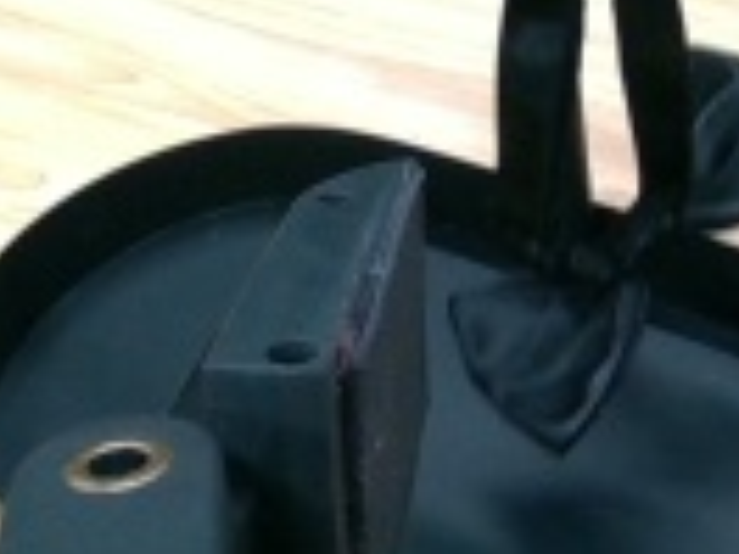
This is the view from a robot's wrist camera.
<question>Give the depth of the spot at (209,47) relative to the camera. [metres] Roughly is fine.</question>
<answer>From the viewpoint of this photo, the spot at (209,47) is 0.50 metres away.</answer>
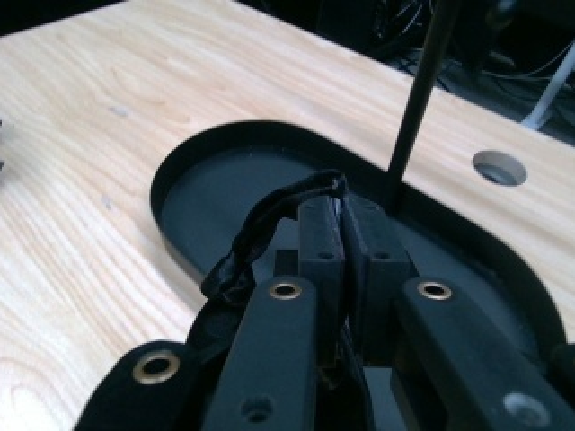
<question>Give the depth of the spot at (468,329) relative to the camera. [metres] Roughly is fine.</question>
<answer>From the viewpoint of this photo, the spot at (468,329) is 0.06 metres away.</answer>
